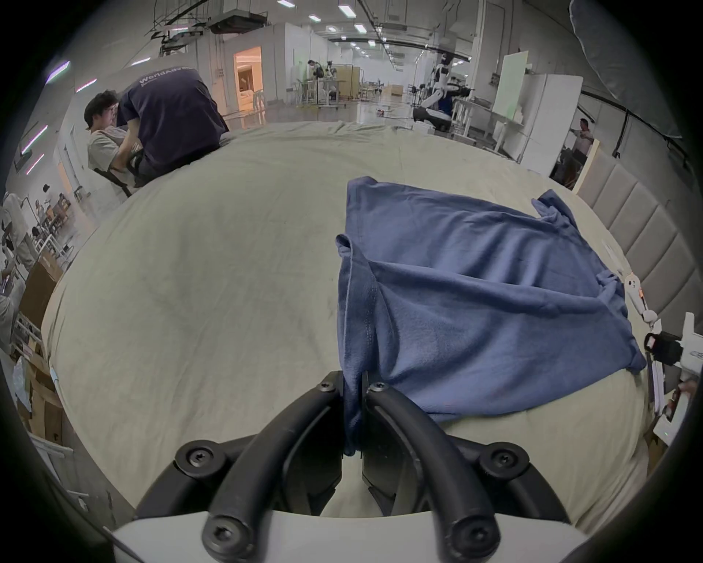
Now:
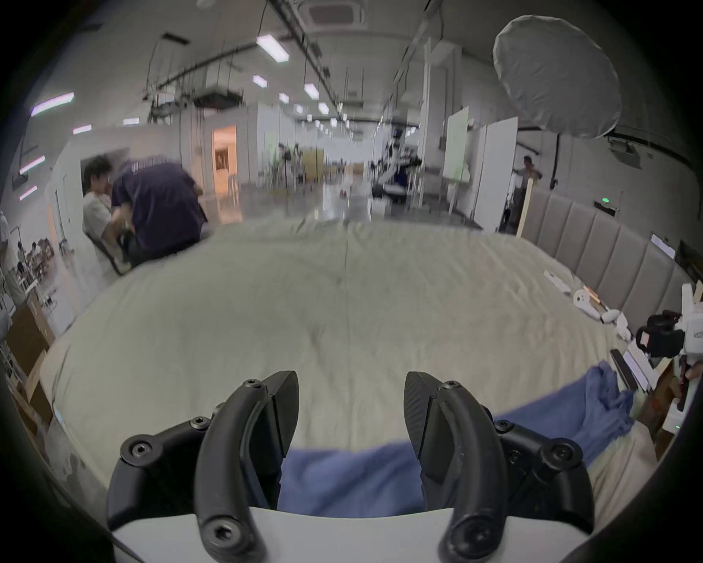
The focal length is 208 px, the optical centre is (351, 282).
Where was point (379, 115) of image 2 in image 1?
[424, 41]
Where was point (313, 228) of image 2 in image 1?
[356, 129]
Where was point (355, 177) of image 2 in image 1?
[393, 99]
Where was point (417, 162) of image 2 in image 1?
[466, 91]
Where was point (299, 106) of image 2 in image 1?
[332, 28]
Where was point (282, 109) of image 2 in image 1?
[312, 29]
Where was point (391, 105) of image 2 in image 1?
[439, 33]
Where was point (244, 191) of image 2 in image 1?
[270, 108]
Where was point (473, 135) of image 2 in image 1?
[531, 79]
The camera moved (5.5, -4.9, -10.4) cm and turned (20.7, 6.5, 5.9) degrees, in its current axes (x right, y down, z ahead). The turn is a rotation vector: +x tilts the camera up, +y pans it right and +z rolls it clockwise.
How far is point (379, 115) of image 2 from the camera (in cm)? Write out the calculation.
Match in image 1: (424, 41)
Lens distortion: too large to triangulate
Estimated depth ≈ 530.2 cm
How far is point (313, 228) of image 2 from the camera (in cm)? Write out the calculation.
Match in image 1: (356, 129)
Lens distortion: too large to triangulate
Estimated depth ≈ 85.3 cm
